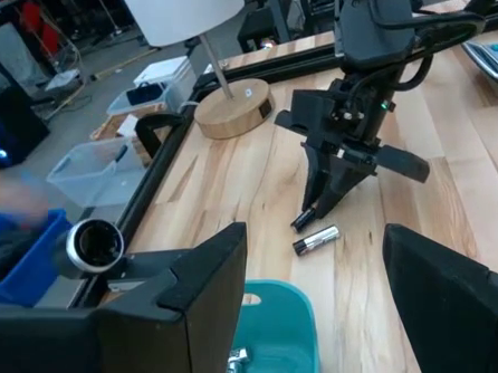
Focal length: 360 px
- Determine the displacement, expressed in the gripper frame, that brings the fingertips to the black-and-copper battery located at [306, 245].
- 12 millimeters right, then 140 millimeters down, then 232 millimeters forward
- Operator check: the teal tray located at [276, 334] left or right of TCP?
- left
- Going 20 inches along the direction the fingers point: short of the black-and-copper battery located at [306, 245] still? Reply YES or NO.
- NO
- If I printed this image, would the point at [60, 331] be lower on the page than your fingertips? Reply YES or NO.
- YES
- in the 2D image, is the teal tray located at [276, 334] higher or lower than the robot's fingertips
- lower
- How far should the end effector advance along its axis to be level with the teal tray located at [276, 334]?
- 137 millimeters
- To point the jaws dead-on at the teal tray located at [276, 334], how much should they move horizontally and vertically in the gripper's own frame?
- 17 millimeters left, then 167 millimeters down
